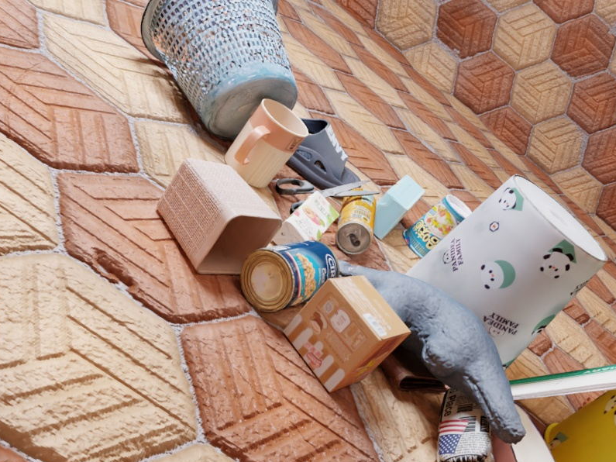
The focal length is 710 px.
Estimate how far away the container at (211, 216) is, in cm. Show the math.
Endpoints: (183, 162), (268, 244)
Physical size ≈ 13.8 cm
Apparent size = √((268 - 183)² + (244 - 162)²) = 118 px
Distance from the camera = focal length × physical size / apparent size = 710 × 13.8 / 118 = 83.0 cm
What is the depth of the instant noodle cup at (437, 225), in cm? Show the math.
Endpoints: (409, 248), (462, 201)
Physical size ≈ 13.0 cm
Apparent size = √((462 - 409)² + (248 - 201)²) = 71 px
Distance from the camera = focal length × physical size / apparent size = 710 × 13.0 / 71 = 130.0 cm
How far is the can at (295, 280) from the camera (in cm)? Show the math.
Endpoints: (241, 289), (336, 260)
Physical size ≈ 12.0 cm
Apparent size = √((336 - 241)² + (289 - 260)²) = 99 px
Distance from the camera = focal length × physical size / apparent size = 710 × 12.0 / 99 = 86.1 cm
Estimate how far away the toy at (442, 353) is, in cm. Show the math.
Endpoints: (342, 260), (522, 438)
Physical size ≈ 31.6 cm
Apparent size = √((522 - 342)² + (438 - 260)²) = 253 px
Distance from the camera = focal length × physical size / apparent size = 710 × 31.6 / 253 = 88.7 cm
